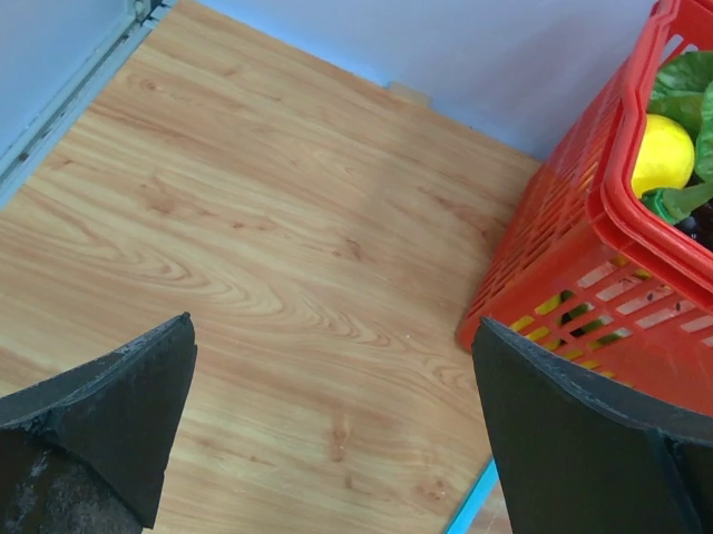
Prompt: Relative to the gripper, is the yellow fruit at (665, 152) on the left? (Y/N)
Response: N

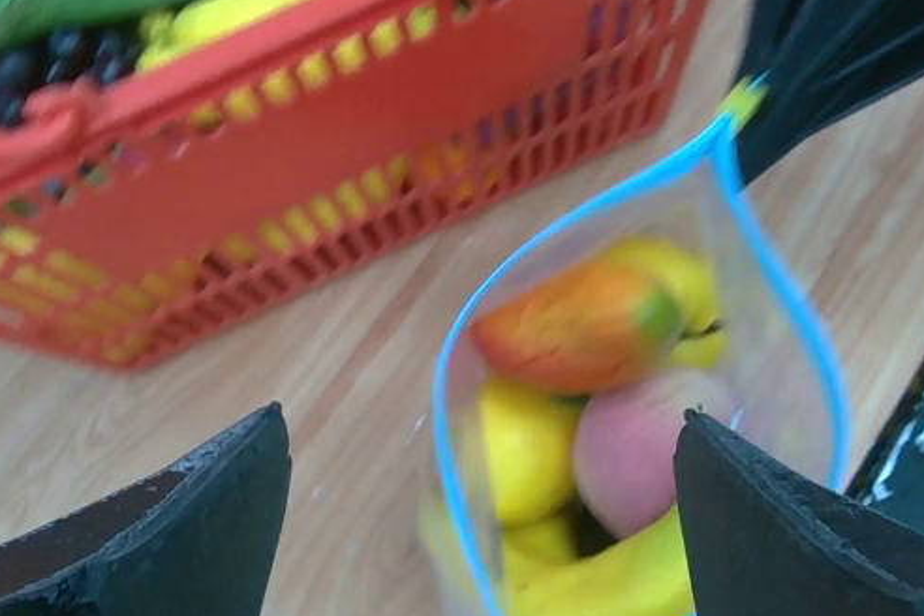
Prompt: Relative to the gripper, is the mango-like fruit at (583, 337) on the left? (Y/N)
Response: N

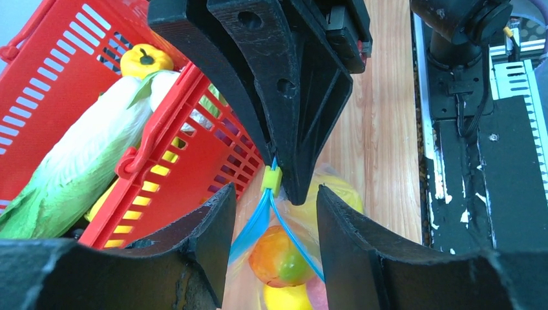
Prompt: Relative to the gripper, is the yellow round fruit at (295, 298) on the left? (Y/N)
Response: N

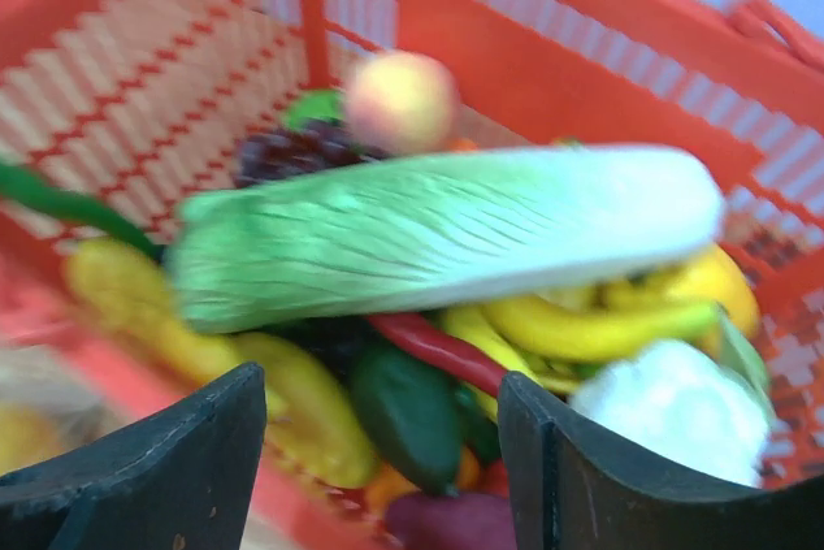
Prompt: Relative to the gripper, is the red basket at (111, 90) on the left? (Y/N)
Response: Y

